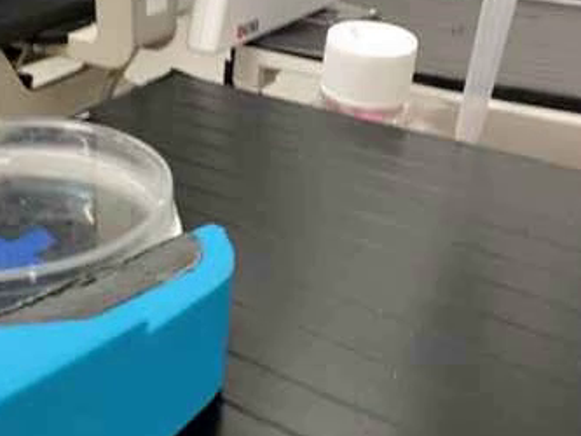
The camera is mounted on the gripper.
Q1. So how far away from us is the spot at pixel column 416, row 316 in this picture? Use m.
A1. roughly 0.21 metres

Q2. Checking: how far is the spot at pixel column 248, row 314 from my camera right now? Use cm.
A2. roughly 21 centimetres

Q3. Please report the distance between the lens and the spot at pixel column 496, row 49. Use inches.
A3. roughly 14 inches

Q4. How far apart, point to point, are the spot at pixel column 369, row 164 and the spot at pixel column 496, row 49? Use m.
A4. roughly 0.09 metres

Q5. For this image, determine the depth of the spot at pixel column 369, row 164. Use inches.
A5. roughly 12 inches

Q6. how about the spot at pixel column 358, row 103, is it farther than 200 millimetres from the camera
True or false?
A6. true

